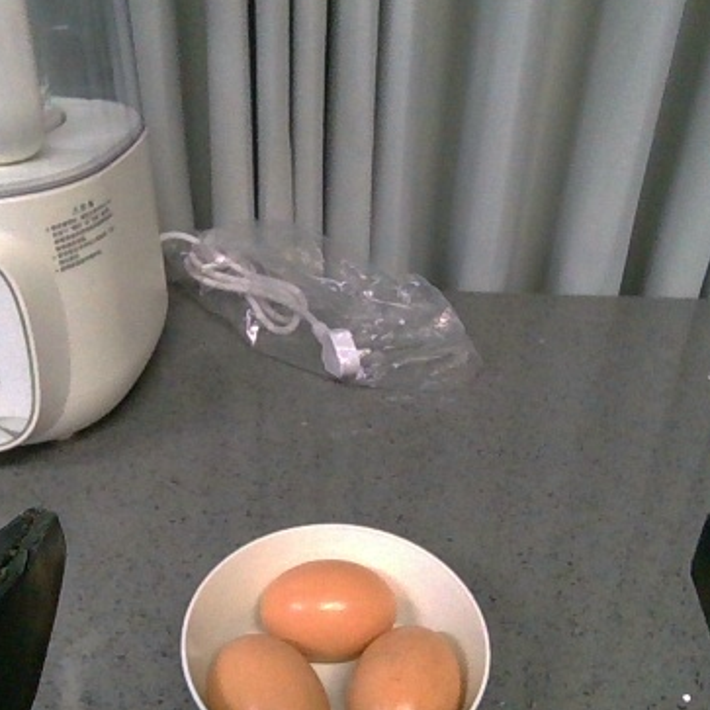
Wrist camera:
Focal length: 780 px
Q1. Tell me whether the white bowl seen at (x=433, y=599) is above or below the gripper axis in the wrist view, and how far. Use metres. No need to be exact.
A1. 0.18 metres down

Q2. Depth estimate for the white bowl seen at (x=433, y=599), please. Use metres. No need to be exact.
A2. 0.33 metres

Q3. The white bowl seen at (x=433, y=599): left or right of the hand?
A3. right

